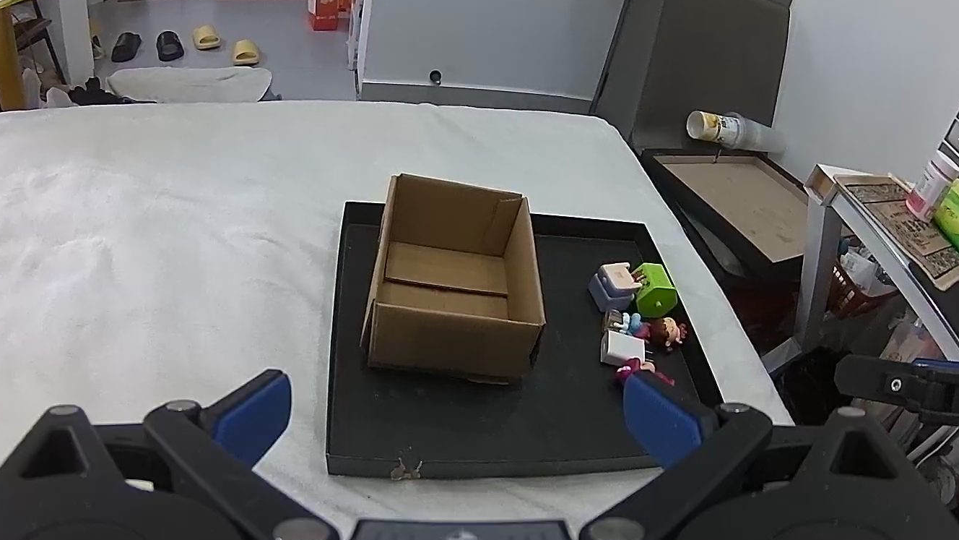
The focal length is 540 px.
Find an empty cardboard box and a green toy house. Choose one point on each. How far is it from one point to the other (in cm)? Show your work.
Empty cardboard box: at (458, 282), depth ≈ 59.8 cm
Green toy house: at (655, 289), depth ≈ 59.7 cm
Offset in the image plane ≈ 22.8 cm
Depth offset = 59.8 - 59.7 = 0.1 cm
Distance = √(offset in the image plane² + depth offset²) = √(22.8² + 0.1²) = 22.8 cm
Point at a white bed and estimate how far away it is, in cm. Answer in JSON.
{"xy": [105, 235], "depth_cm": 57.6}
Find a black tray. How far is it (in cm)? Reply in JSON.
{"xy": [466, 430], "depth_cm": 47.3}
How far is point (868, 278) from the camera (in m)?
0.685
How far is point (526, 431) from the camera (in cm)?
48.4
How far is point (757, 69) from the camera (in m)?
1.052
